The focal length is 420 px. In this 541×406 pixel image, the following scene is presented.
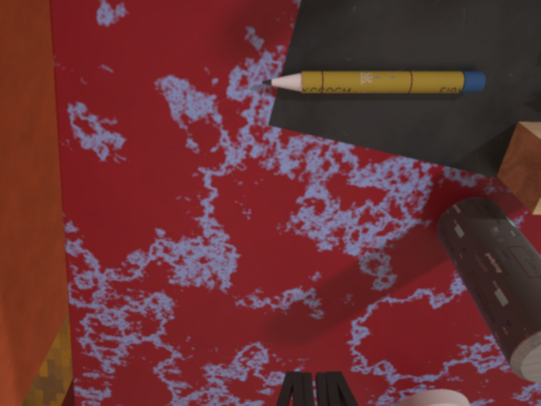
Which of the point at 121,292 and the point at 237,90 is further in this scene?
the point at 121,292

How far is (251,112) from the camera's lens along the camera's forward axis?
293 mm

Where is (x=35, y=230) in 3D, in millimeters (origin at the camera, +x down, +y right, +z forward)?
(51, -432, 767)

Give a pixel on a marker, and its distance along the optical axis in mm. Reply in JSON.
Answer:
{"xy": [381, 82], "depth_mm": 269}

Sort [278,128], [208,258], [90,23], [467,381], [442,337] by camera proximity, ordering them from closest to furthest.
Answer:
[90,23]
[278,128]
[208,258]
[442,337]
[467,381]

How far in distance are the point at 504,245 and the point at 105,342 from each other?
0.379 meters

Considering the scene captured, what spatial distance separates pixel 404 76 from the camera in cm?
26.9

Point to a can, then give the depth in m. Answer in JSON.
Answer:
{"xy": [498, 277], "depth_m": 0.267}

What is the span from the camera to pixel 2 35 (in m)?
0.551

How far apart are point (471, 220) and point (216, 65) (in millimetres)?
216

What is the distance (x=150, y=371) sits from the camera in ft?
1.501

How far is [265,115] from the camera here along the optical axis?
29.5 centimetres

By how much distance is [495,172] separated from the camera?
323mm

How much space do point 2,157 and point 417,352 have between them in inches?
24.08

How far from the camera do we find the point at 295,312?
0.408 metres

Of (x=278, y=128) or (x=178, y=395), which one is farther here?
(x=178, y=395)

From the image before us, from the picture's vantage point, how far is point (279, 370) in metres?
0.459

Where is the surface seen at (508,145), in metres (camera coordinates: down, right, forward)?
(-0.043, 0.177, 0.309)

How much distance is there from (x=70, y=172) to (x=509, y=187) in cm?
33.0
